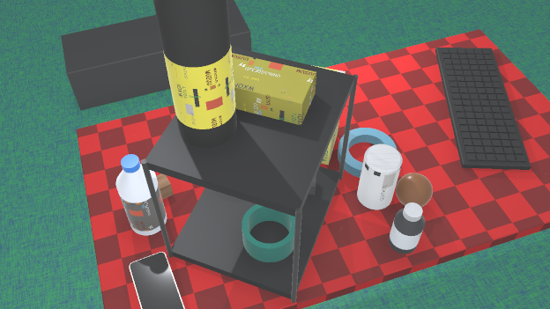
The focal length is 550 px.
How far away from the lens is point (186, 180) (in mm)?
779

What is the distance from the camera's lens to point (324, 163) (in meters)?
1.125

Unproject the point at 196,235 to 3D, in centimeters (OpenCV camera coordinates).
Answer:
(-14.2, 14.7, 100.2)

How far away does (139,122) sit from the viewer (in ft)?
3.943

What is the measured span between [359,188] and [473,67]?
1.515 ft

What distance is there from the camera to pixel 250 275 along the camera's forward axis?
95.3 centimetres

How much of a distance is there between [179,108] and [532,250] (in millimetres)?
1578

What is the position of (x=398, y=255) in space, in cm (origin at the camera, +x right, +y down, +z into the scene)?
(21.9, 18.0, 99.8)

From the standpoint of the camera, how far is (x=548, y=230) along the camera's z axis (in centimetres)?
196.6

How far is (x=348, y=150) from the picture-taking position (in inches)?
44.14

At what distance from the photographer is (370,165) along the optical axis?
3.194 ft

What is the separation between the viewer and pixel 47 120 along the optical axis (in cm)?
229.9

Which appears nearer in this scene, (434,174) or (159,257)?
(159,257)

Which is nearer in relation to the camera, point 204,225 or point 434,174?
point 204,225

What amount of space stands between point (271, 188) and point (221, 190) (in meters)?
0.069

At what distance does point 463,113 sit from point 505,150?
0.391 ft
